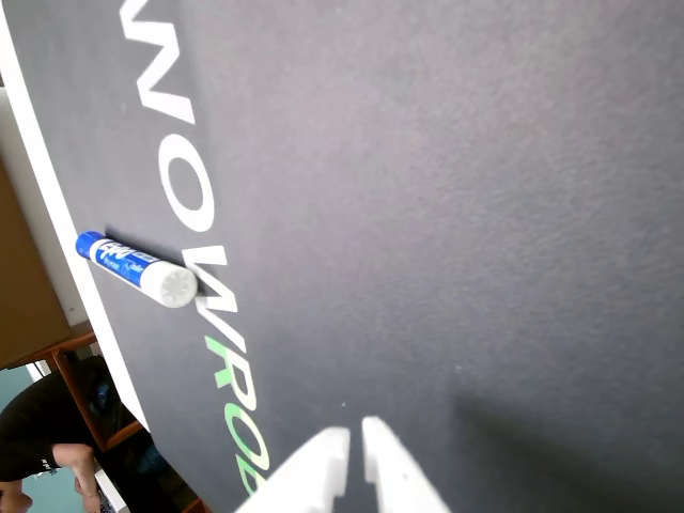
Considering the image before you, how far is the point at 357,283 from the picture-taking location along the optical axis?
105 millimetres

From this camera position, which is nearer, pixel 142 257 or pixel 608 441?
pixel 608 441

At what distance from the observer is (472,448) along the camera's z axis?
98 mm

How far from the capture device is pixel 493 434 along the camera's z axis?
9.2 cm

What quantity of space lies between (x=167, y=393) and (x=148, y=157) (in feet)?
0.617

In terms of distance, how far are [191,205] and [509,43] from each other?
12.6cm

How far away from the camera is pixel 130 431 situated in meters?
1.489

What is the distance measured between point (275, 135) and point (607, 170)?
0.080 m

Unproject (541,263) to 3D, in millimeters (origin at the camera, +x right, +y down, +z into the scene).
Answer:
(38, 0, 71)

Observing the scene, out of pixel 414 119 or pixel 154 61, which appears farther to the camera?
pixel 154 61

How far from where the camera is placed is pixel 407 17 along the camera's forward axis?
0.071 m

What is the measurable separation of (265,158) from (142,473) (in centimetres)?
187.0

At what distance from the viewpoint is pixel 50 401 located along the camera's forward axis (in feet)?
4.355

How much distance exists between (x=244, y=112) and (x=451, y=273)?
0.251 feet

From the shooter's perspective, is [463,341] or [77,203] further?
[77,203]

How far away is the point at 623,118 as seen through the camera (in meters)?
0.056

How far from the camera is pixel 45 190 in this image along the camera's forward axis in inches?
12.16

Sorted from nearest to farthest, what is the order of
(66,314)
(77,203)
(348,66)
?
(348,66) < (77,203) < (66,314)

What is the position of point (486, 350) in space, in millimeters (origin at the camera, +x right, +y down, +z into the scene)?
(34, 20, 85)

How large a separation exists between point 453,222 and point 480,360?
0.110 feet

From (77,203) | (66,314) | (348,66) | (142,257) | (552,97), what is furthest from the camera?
(66,314)

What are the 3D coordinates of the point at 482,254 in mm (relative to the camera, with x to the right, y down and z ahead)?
(30, -1, 78)

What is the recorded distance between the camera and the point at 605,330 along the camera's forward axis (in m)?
0.068
